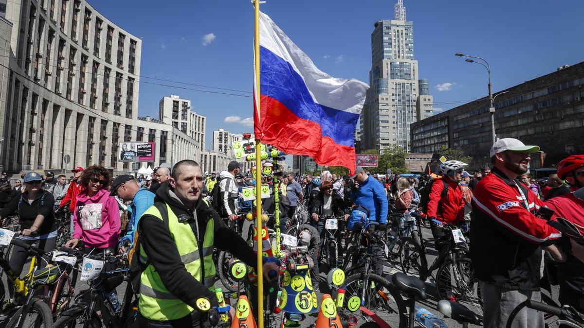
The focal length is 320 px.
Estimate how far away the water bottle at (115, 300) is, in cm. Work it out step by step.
Endpoints: (111, 291), (117, 311)
True size ≈ 21.3 cm
Size in the image = sqrt((117 - 111)^2 + (311 - 291)^2) = 21 px
Depth = focal length * true size / size in the image = 320 * 21.3 / 21 = 324.6 cm
